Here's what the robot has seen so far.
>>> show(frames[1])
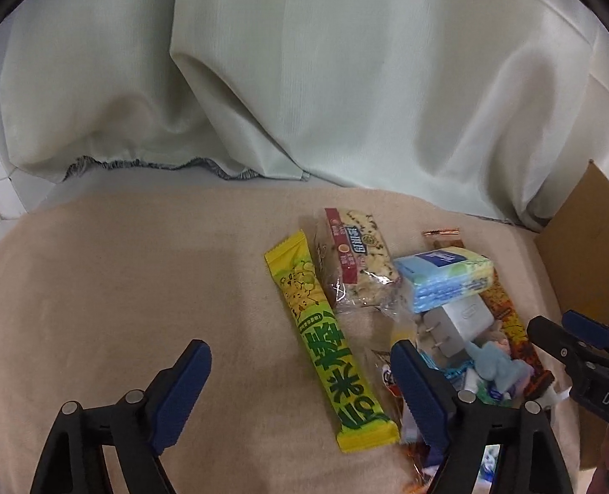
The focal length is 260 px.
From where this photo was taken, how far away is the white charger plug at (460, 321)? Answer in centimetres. 15.1
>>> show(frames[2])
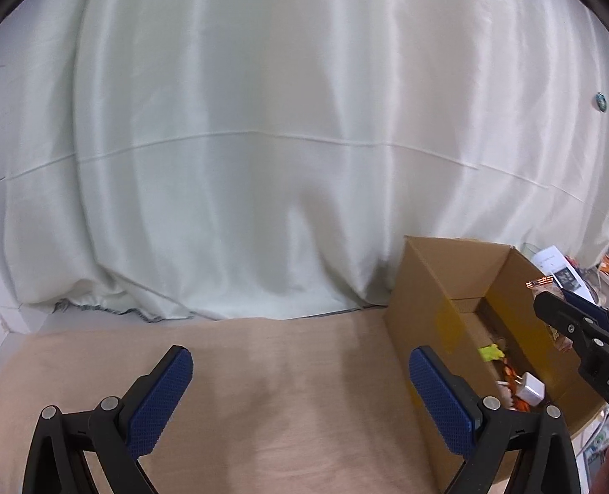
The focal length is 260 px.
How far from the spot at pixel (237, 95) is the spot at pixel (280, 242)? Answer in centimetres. 22.7
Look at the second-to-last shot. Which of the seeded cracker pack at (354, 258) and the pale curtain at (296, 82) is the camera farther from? pale curtain
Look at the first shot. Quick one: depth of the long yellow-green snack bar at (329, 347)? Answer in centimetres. 13.8
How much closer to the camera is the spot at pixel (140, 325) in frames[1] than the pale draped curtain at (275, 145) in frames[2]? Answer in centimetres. 15.1
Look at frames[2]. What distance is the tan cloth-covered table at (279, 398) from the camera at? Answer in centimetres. 29.4
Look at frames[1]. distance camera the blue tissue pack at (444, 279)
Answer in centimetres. 14.7
